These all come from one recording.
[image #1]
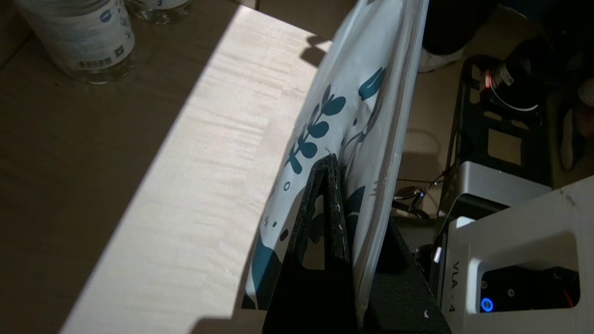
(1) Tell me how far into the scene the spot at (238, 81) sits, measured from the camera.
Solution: 34.6 cm
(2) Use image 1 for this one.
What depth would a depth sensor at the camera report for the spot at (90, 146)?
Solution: 29.1 cm
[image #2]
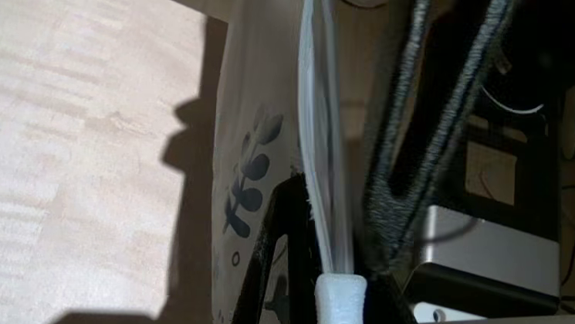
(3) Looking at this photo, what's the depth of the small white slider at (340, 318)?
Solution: 7.0 cm
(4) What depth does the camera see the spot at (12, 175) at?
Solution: 23.3 cm
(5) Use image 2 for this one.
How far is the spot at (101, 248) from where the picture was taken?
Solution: 23.6 cm
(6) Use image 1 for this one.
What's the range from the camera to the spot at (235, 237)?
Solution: 28.4 cm
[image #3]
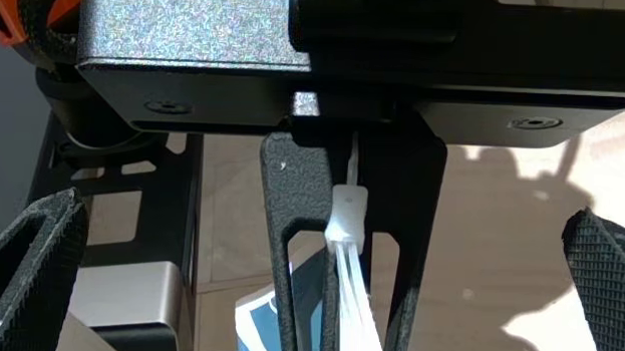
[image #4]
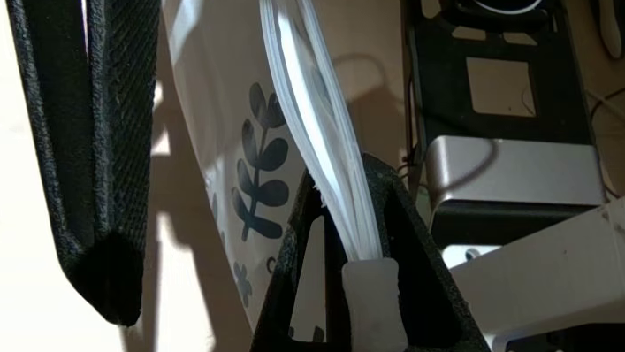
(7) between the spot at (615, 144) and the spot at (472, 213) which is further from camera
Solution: the spot at (615, 144)
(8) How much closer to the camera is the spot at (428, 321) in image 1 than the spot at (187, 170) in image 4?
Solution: 20.9 cm
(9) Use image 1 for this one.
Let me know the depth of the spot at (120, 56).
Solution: 29.7 cm
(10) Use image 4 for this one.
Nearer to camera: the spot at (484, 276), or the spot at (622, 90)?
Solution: the spot at (484, 276)
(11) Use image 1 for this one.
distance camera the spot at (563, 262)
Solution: 31.9 cm
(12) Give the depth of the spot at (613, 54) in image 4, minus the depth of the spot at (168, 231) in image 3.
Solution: 98.9 cm
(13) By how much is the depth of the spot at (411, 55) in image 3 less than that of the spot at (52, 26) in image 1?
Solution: 12.5 cm
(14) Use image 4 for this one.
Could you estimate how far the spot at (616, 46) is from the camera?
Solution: 148.2 cm
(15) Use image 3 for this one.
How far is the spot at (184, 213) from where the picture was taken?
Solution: 52.0 cm
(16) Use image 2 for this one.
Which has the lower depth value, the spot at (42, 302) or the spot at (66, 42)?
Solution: the spot at (42, 302)
